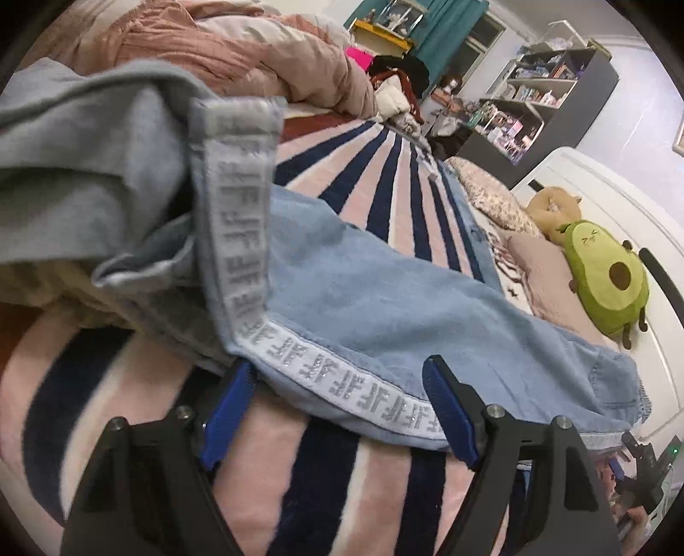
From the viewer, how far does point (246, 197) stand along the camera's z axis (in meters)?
0.096

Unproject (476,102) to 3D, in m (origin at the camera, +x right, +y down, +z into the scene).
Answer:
(1.483, -2.028, 2.032)

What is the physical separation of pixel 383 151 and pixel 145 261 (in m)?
0.746

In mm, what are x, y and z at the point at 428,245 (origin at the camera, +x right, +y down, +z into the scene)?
(131, -63, 371)

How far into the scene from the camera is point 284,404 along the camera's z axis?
13.1 cm

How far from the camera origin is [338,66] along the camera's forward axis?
21.62 inches

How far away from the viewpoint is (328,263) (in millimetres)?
206

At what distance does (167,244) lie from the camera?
0.275 feet

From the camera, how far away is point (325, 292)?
187 mm

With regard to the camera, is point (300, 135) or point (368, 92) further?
point (368, 92)

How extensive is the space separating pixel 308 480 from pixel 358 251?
185 millimetres

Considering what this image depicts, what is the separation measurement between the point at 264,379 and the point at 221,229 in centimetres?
7.7

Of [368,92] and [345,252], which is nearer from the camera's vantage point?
[345,252]

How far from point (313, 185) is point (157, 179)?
0.277 meters

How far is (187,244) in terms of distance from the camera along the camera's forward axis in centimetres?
9.0

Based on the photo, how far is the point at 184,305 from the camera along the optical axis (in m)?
0.127

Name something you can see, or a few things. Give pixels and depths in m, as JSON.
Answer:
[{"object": "pants", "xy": [376, 300], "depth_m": 0.205}, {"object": "striped blanket", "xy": [385, 180], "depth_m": 0.494}]
